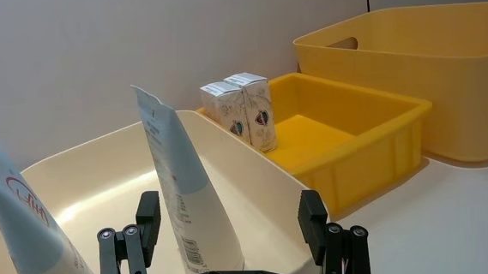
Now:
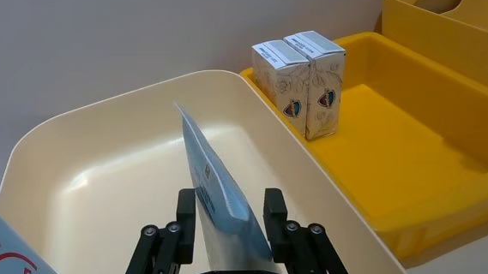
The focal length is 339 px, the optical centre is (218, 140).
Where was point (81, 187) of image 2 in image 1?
[66, 221]
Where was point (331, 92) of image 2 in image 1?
[264, 112]
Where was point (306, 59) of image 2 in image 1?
[239, 87]
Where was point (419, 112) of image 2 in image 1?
[338, 122]
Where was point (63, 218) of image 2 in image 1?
hidden
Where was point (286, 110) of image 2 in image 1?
[231, 130]
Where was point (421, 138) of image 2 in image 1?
[342, 140]
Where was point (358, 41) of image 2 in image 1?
[284, 80]
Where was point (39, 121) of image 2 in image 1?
[32, 164]
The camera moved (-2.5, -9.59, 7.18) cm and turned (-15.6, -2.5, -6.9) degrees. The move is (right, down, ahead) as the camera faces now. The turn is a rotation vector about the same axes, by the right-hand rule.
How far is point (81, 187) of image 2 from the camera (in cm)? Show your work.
In image 1: (66, 221)
Lens distortion: small
With the camera's turn undone = (66, 221) rotated by (15.6, 2.5, 6.9) degrees = (83, 110)
Disparity in y = 110 - 187 = -77 px
Pixels from centre = 110 - 140 = -30 px
Depth = (focal length × move down - pixels from centre × move ahead) / disparity = (339 × (-9.59) - (-30) × 7.18) / (-77) = (-3251.01 - (-215.4)) / (-77) = -3035.61 / (-77) = 39.4 cm
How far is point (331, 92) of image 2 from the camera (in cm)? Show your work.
In image 1: (264, 112)
Lens distortion: small
With the camera's turn undone = (264, 112) rotated by (15.6, 2.5, 6.9) degrees = (292, 21)
Disparity in y = 21 - 92 = -71 px
Pixels from centre = 21 - 140 = -119 px
Depth = (focal length × move down - pixels from centre × move ahead) / disparity = (339 × (-9.59) - (-119) × 7.18) / (-71) = (-3251.01 - (-854.42)) / (-71) = -2396.59 / (-71) = 33.8 cm
